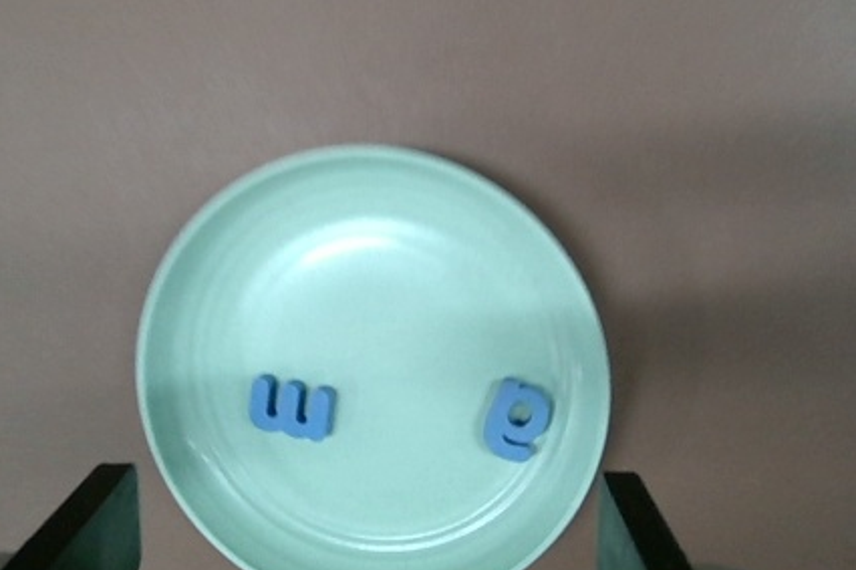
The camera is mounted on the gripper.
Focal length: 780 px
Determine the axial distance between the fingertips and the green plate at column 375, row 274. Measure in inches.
7.0

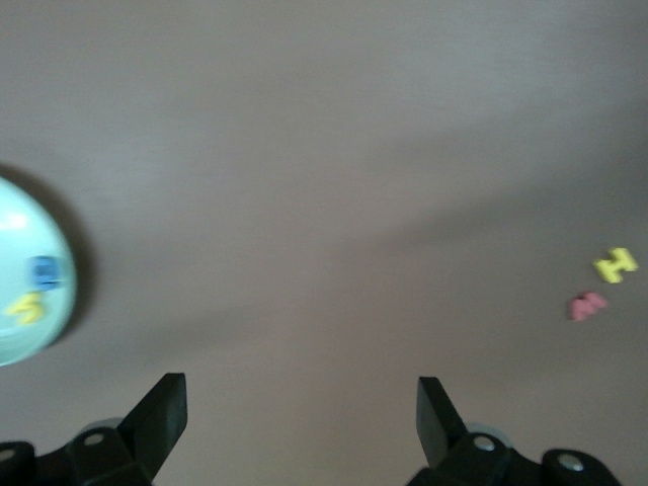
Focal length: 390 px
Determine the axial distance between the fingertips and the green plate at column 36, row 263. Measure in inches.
8.4

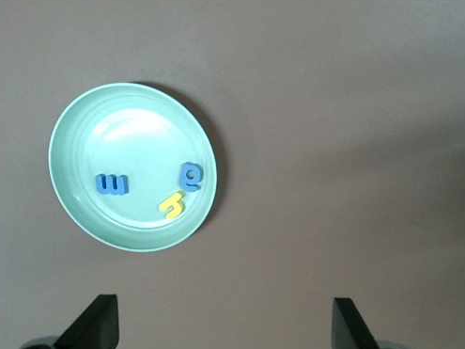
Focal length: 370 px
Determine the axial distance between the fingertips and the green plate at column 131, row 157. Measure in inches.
10.8

